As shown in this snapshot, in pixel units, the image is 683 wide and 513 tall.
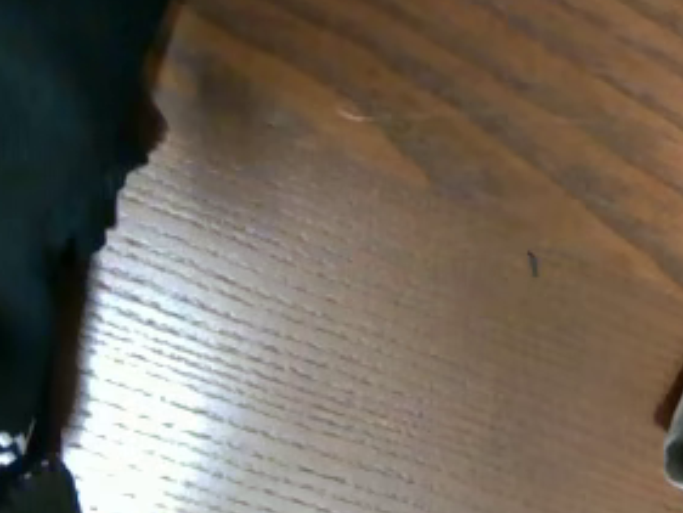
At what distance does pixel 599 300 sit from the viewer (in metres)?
0.205

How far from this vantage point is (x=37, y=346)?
0.186 metres

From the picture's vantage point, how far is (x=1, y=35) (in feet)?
0.548

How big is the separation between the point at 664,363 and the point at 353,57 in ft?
0.387

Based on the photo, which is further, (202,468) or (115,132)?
(202,468)

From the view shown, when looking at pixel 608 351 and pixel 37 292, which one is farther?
pixel 608 351

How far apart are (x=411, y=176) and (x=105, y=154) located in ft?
0.232

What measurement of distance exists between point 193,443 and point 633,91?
14.3cm

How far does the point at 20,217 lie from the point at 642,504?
178mm

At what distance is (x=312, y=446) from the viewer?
0.684 ft

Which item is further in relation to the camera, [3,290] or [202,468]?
[202,468]

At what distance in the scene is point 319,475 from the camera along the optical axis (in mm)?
210

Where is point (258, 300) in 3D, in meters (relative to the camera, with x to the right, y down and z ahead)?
(-0.019, 0.011, 0.199)

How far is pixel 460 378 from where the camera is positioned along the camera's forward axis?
20.7 cm

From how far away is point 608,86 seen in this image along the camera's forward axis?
193 millimetres

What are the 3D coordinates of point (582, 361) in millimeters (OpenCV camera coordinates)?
(65, 28, 209)

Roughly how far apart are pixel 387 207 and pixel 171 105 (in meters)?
0.056

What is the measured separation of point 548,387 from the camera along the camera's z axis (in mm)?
210

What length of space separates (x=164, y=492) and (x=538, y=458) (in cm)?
9.8

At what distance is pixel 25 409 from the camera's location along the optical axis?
186mm

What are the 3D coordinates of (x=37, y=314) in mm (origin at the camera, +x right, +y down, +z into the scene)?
(-66, 13, 185)
